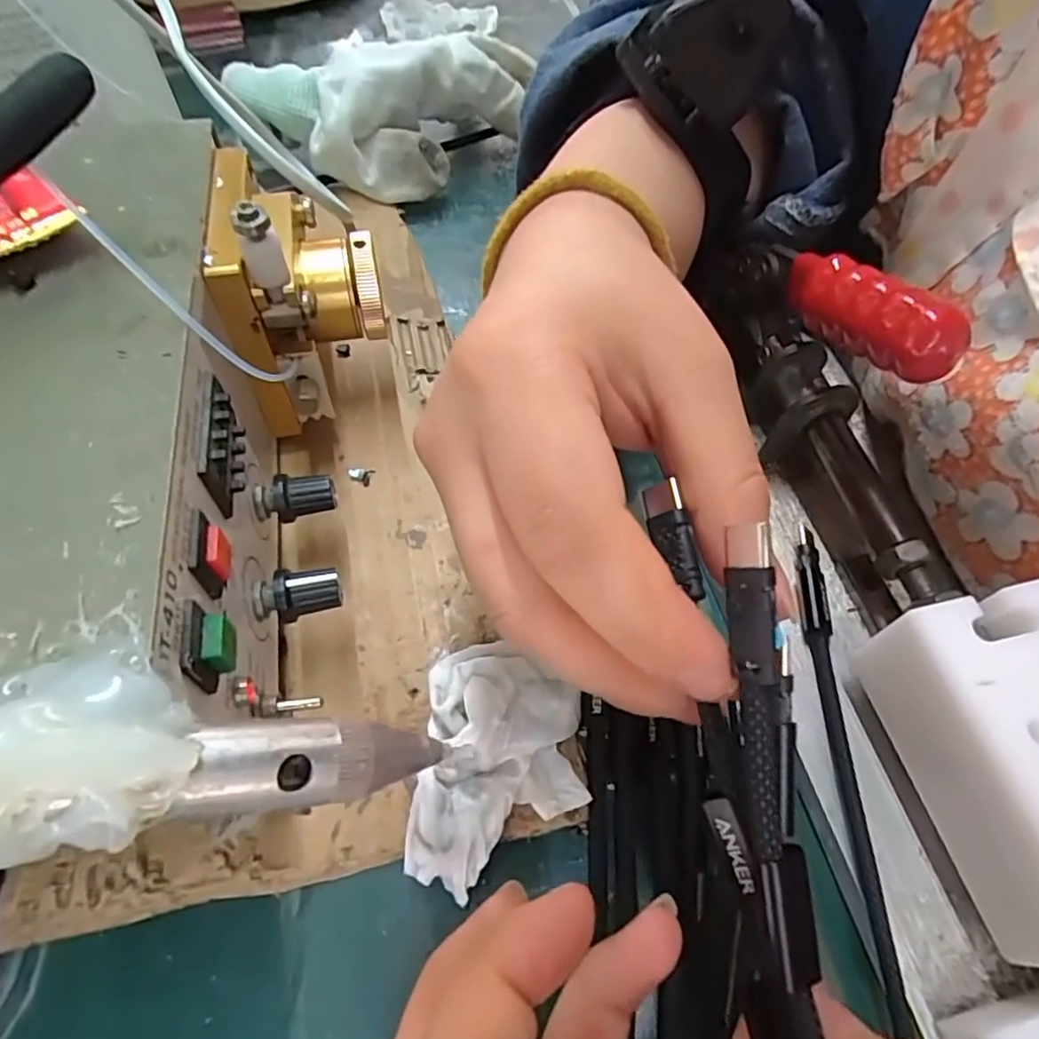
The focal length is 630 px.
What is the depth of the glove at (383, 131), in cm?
29.7
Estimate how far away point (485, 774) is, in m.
0.161
